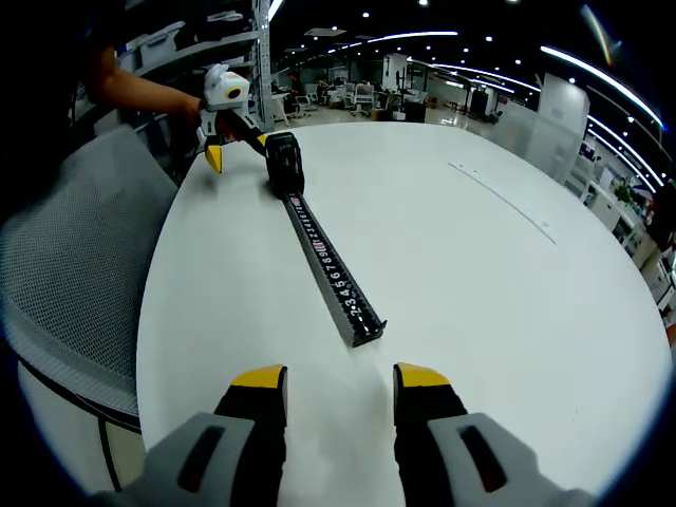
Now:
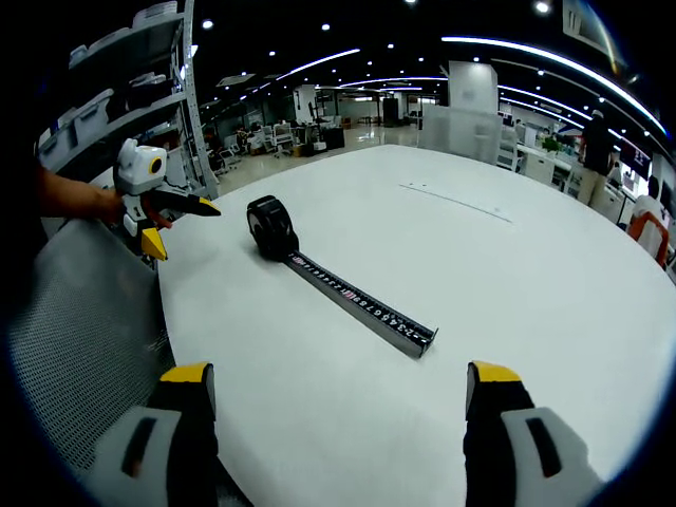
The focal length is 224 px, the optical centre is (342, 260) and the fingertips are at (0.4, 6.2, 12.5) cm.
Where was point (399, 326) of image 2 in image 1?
[348, 300]
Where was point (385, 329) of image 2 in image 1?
[332, 296]
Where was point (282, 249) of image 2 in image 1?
[283, 187]
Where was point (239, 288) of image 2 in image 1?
[232, 211]
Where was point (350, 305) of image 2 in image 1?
[313, 258]
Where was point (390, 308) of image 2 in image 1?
[350, 276]
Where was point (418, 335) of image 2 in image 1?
[363, 319]
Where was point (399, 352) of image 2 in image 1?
[336, 329]
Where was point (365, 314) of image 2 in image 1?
[321, 272]
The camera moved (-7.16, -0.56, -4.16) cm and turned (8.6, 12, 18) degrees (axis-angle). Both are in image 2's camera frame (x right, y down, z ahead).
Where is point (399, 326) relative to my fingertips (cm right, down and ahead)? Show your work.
Same point in image 1: (348, 300)
Lens distortion: small
Corrected for the turn = (348, 300) rotated by (-8.6, -12, -18) degrees = (319, 340)
Disparity in x = 319 - 399 = -80 px
Pixels from centre = 319 - 342 = -23 px
Depth = (focal length · move right - pixels from centre · move ahead) / disparity = (224 · (-7.16) - (-23) · (-4.16)) / (-80) = (-1603.84 - 95.68) / (-80) = -1699.52 / (-80) = 21.2 cm
Right of the camera ≈ 5.7 cm
Down from the camera ≈ 6.6 cm
Offset = (right, down, depth) - fingertips = (5.7, 6.6, 21.2) - (0.4, 6.2, 12.5) = (5.3, 0.4, 8.7) cm
Would the fingertips close on that exact spot? no
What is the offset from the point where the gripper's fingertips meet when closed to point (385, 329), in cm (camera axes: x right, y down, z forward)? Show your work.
Same point in image 1: (332, 296)
Lens distortion: small
Corrected for the turn = (332, 296) rotated by (-8.6, -12, -18) degrees = (301, 342)
Disparity in x = 301 - 385 = -84 px
Pixels from centre = 301 - 342 = -41 px
Depth = (focal length · move right - pixels from centre · move ahead) / disparity = (224 · (-7.16) - (-41) · (-4.16)) / (-84) = (-1603.84 - 170.56) / (-84) = -1774.4 / (-84) = 21.1 cm
Right of the camera ≈ 4.2 cm
Down from the camera ≈ 6.8 cm
Offset = (right, down, depth) - fingertips = (4.2, 6.8, 21.1) - (0.4, 6.2, 12.5) = (3.8, 0.6, 8.6) cm
Would the fingertips close on that exact spot? no
